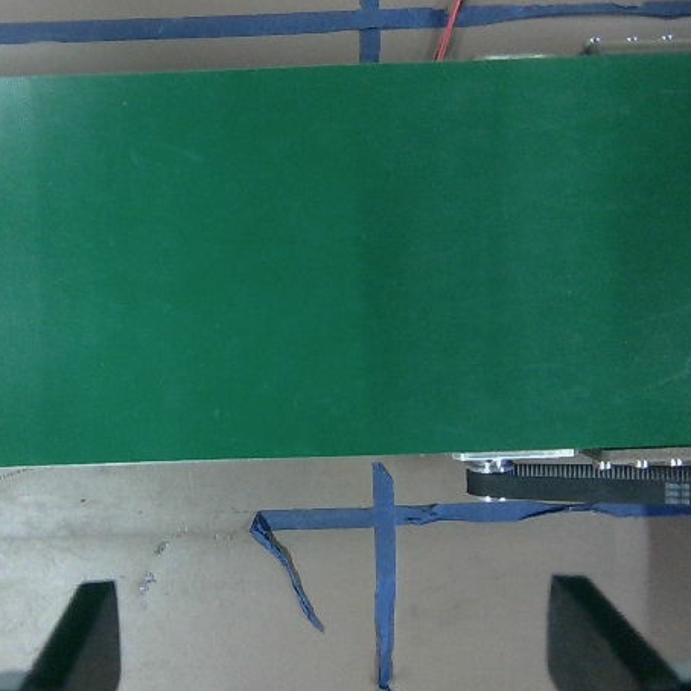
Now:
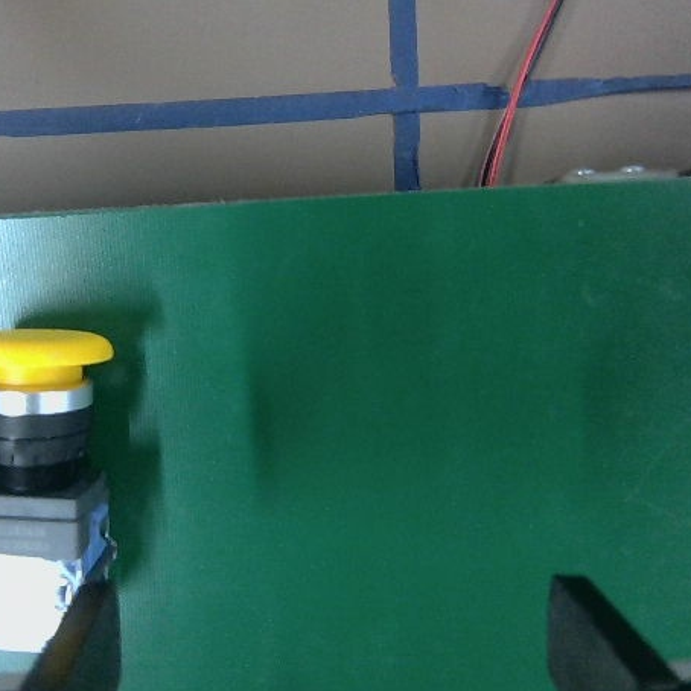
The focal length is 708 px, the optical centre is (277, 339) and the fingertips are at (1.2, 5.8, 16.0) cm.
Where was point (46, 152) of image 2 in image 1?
[88, 54]
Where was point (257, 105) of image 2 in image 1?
[253, 21]
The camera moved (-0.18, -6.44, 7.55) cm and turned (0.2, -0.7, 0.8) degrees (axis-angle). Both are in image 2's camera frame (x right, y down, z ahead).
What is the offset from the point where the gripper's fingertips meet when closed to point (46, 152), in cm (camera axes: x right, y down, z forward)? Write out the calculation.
Same point in image 1: (88, 54)
Lens distortion: small
With the camera's turn undone = (88, 54) rotated by (-0.2, 0.7, -0.8) degrees = (94, 60)
Parallax in y = 60 − 152 = -92 px
Pixels from centre = 60 − 339 = -279 px
Depth = (focal length × move down − pixels from centre × move ahead) / parallax = (708 × (-6.44) − (-279) × 7.55) / (-92) = (-4559.52 − (-2106.45)) / (-92) = -2453.07 / (-92) = 26.7 cm
Right of the camera = (x − centre x) × depth / focal length = (46 − 277) × 26.7 / 708 = -8.7 cm
Down from the camera = (y − centre y) × depth / focal length = (152 − 339) × 26.7 / 708 = -7.1 cm
Offset = (right, down, depth) − fingertips = (-8.7, -7.1, 26.7) − (1.2, 5.8, 16.0) = (-9.9, -12.9, 10.7) cm
Between the fingers? no
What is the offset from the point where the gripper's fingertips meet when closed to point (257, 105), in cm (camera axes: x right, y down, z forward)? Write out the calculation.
Same point in image 1: (253, 21)
Lens distortion: small
With the camera's turn undone = (253, 21) rotated by (-0.2, 0.7, -0.8) degrees = (257, 24)
Parallax in y = 24 − 105 = -81 px
Pixels from centre = 24 − 339 = -315 px
Depth = (focal length × move down − pixels from centre × move ahead) / parallax = (708 × (-6.44) − (-315) × 7.55) / (-81) = (-4559.52 − (-2378.25)) / (-81) = -2181.27 / (-81) = 26.9 cm
Right of the camera = (x − centre x) × depth / focal length = (257 − 277) × 26.9 / 708 = -0.8 cm
Down from the camera = (y − centre y) × depth / focal length = (105 − 339) × 26.9 / 708 = -8.9 cm
Offset = (right, down, depth) − fingertips = (-0.8, -8.9, 26.9) − (1.2, 5.8, 16.0) = (-2.0, -14.7, 10.9) cm
Between the fingers? no
